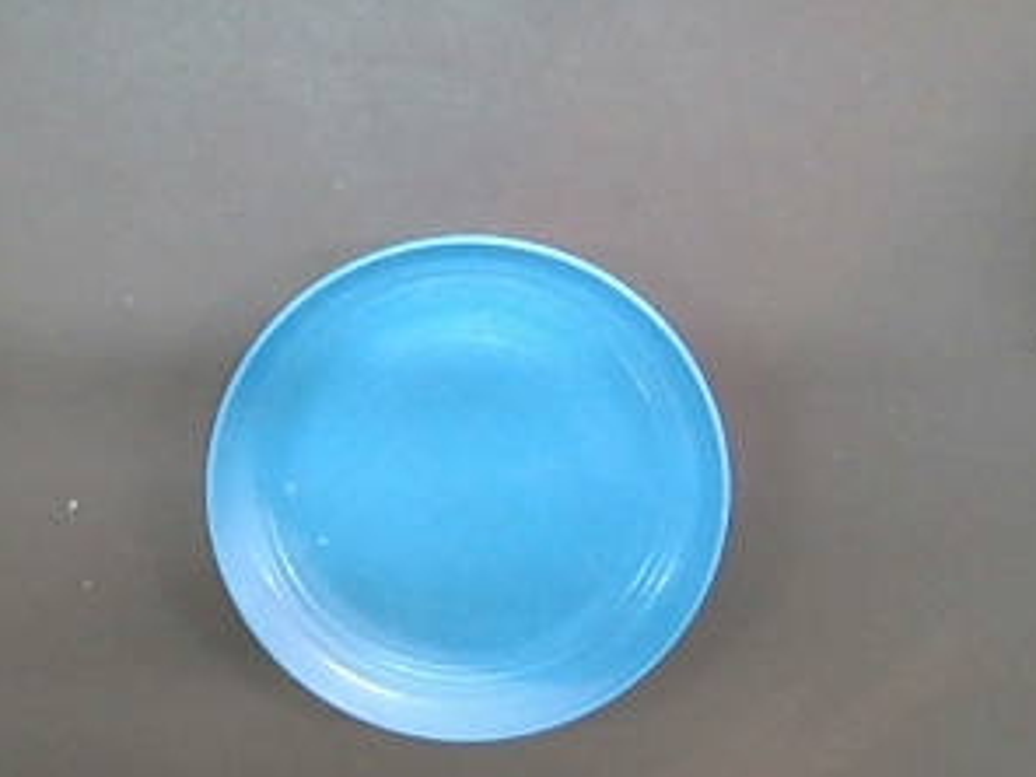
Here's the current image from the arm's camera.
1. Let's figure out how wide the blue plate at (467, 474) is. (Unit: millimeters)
approx. 199 millimeters
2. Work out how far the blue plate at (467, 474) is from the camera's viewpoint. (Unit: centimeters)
approx. 53 centimeters
